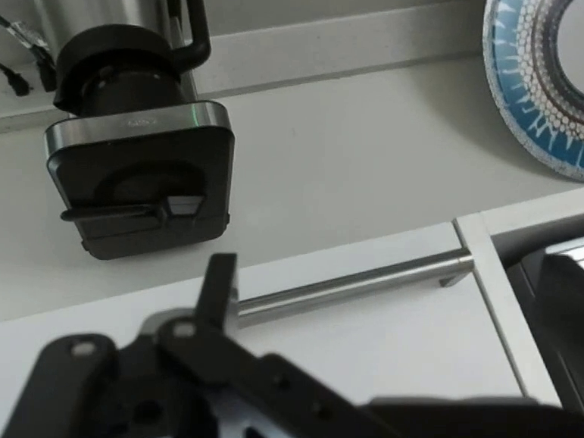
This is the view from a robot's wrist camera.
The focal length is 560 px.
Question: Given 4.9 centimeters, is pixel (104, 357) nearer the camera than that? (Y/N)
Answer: N

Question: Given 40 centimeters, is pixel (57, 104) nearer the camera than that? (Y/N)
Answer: N

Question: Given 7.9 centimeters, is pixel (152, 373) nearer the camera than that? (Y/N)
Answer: N

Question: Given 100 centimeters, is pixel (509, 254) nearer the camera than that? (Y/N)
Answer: Y

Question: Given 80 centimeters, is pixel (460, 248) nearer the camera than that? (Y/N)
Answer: Y

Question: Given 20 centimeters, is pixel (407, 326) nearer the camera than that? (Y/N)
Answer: N

